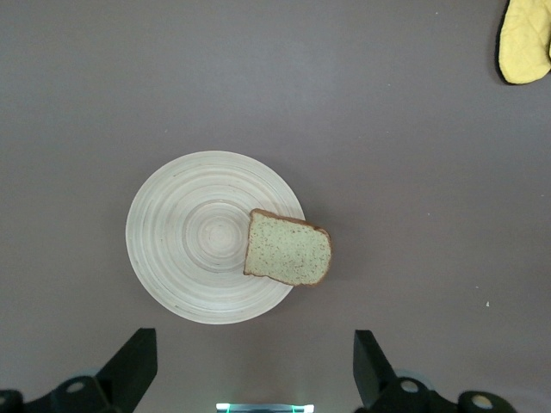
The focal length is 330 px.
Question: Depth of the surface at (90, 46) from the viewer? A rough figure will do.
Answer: ~512mm

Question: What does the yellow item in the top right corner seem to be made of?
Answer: Fabric or cloth

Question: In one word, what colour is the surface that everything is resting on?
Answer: Grey

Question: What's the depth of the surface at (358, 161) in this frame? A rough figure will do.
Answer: ~571mm

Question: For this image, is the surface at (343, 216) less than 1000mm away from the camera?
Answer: yes

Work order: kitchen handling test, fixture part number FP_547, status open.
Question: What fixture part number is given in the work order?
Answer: The fixture part number is FP_547.

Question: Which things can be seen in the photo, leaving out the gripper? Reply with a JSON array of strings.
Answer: ["round whitish plate", "slice of bread", "yellow cloth-like item"]

